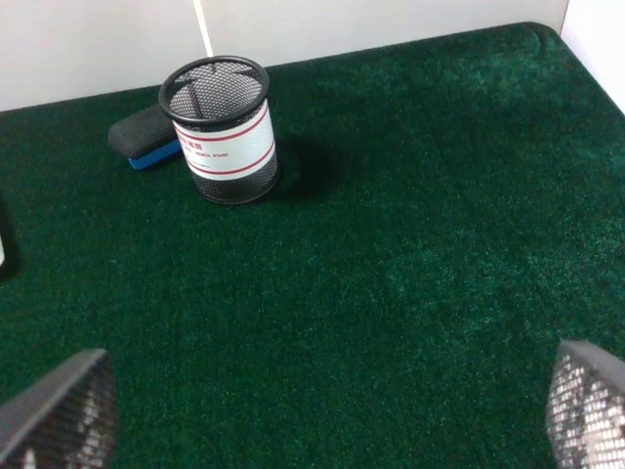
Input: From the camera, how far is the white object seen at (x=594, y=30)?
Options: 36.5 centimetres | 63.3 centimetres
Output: 63.3 centimetres
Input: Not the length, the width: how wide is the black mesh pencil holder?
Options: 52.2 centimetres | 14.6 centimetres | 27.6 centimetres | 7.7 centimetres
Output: 7.7 centimetres
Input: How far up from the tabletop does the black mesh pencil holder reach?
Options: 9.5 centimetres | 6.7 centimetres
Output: 9.5 centimetres
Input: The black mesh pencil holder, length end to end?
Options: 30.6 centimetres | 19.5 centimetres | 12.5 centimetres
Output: 12.5 centimetres
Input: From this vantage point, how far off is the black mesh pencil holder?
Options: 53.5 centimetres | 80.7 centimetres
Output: 53.5 centimetres
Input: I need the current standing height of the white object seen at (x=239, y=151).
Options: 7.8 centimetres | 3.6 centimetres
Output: 7.8 centimetres
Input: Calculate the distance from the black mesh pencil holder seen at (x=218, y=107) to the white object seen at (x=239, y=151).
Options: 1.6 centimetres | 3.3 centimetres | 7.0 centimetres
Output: 7.0 centimetres
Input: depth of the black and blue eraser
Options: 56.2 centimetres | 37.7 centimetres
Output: 56.2 centimetres
